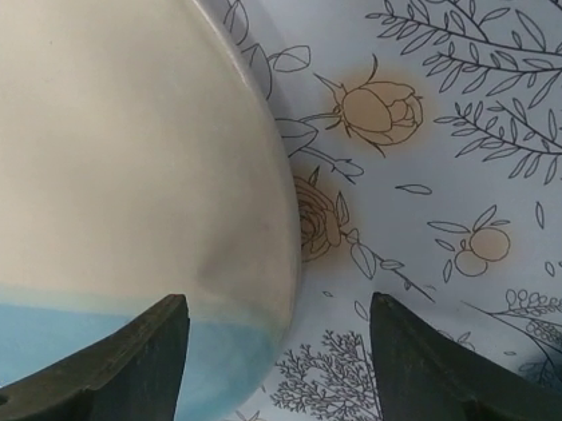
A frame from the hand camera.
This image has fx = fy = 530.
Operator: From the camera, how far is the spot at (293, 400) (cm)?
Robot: In this image, the depth of the spot at (293, 400) is roughly 18.5 centimeters.
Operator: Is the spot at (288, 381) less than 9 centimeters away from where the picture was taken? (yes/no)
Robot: No
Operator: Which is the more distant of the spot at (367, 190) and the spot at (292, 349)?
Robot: Of the spot at (367, 190) and the spot at (292, 349), the more remote from the camera is the spot at (292, 349).
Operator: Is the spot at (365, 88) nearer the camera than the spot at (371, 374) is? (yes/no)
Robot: Yes
